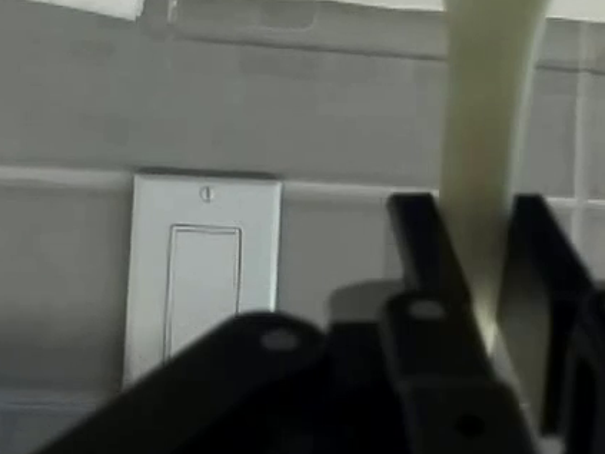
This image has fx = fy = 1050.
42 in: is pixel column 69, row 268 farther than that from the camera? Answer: nope
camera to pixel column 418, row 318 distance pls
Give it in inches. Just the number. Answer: 4.9
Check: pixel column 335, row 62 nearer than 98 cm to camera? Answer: yep
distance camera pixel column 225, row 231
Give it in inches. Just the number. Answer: 19.4
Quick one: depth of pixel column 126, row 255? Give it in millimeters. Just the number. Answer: 491
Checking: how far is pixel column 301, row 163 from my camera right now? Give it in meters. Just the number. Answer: 0.503
